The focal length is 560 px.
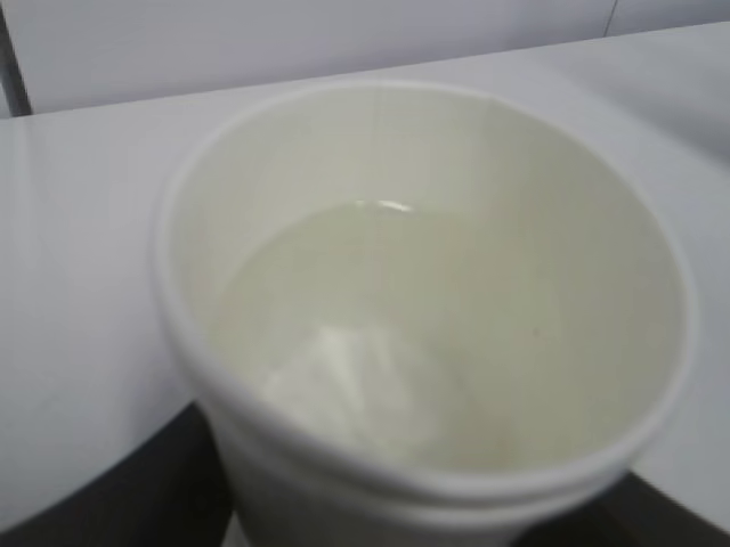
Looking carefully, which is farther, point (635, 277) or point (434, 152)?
point (434, 152)

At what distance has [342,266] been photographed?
12.8cm

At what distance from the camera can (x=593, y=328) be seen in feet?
0.302

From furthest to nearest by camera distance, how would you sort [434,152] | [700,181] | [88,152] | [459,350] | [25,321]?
[700,181]
[88,152]
[25,321]
[459,350]
[434,152]

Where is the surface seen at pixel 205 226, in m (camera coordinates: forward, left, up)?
(0.090, 0.026, 0.005)

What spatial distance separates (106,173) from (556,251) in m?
0.186

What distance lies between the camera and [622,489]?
0.255 feet

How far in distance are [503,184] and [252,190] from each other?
4.8 cm

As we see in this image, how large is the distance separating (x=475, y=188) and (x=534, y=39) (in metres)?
0.332

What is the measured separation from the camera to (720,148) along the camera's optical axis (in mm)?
290

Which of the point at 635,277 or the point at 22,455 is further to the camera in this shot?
the point at 22,455

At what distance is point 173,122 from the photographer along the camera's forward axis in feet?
0.860

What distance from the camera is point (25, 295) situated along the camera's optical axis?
17.0 cm

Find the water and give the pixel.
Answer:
[376,331]

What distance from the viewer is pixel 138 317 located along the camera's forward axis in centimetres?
16.7

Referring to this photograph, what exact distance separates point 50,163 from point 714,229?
0.270 metres

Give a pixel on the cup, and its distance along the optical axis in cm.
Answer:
(536, 228), 10.6 cm

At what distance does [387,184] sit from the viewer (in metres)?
0.117

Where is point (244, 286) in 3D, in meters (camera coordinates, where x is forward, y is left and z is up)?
(0.110, 0.024, -0.006)
